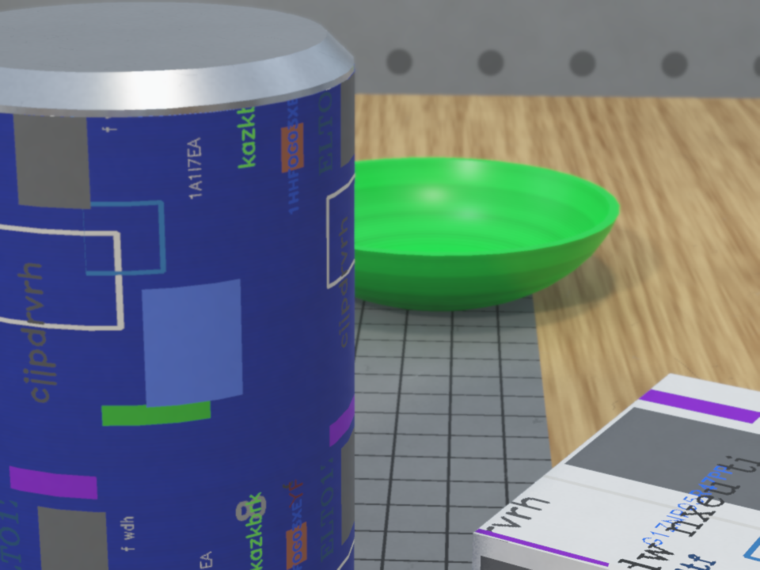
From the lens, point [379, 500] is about 38.5 centimeters away.
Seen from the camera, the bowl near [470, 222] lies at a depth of 56.1 centimeters.
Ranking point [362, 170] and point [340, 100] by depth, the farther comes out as point [362, 170].
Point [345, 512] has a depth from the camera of 26.6 centimeters.
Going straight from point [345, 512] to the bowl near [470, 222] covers 30.3 centimeters.
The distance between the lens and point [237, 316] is 23.6 centimeters.
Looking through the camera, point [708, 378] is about 45.8 centimeters away.
